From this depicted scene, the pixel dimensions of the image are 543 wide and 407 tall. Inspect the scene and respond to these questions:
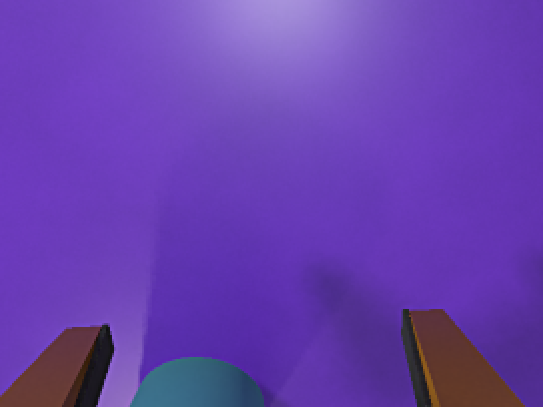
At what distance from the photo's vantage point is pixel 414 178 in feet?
0.75

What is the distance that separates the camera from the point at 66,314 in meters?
0.27

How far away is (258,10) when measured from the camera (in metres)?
0.20

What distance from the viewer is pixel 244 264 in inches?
9.88

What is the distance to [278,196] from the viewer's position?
23.5 centimetres

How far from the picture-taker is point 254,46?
20.7cm

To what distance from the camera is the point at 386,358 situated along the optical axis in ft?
0.89
